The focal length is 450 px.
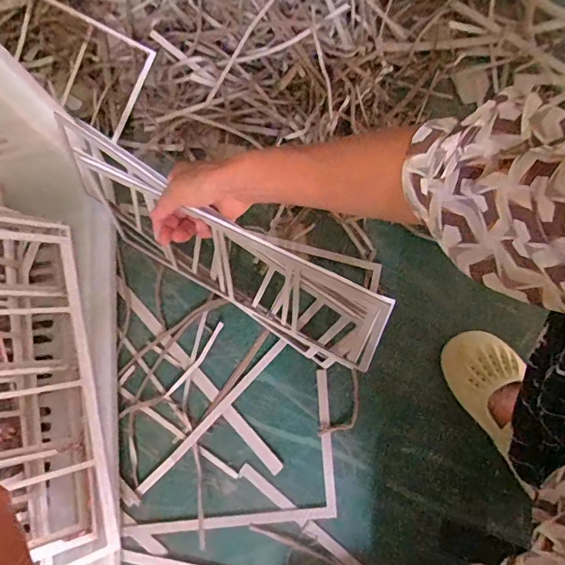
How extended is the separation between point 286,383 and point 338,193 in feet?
1.03

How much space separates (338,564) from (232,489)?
0.16 meters

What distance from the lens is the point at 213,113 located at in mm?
664

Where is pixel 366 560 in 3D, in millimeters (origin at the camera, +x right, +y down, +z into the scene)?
(102, 338, 538)

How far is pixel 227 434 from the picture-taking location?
1.883ft

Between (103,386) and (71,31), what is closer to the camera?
(103,386)

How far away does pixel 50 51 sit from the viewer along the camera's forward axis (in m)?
0.69

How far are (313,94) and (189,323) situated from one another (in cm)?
38.2

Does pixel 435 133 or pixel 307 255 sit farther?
pixel 307 255

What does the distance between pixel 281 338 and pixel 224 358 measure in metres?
0.08

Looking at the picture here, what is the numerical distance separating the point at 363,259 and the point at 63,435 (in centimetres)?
45.2

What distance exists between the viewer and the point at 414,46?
0.75m

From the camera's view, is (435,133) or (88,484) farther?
(88,484)

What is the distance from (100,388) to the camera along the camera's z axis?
577 mm

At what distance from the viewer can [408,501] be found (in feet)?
1.83

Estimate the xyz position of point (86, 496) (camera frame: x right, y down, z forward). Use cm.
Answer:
(-22.7, 24.7, 51.8)

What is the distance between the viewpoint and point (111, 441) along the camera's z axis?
56.1 centimetres

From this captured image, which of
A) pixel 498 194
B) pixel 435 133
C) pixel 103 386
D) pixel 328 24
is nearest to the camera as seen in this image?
pixel 498 194

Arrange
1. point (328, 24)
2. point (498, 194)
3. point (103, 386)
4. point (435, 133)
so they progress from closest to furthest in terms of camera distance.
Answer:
point (498, 194) < point (435, 133) < point (103, 386) < point (328, 24)

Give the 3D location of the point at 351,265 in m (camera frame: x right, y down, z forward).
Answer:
(0.101, -0.025, 0.647)

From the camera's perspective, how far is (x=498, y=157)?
27.4 centimetres

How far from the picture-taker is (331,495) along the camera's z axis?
55.6 cm

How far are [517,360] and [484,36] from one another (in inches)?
21.81
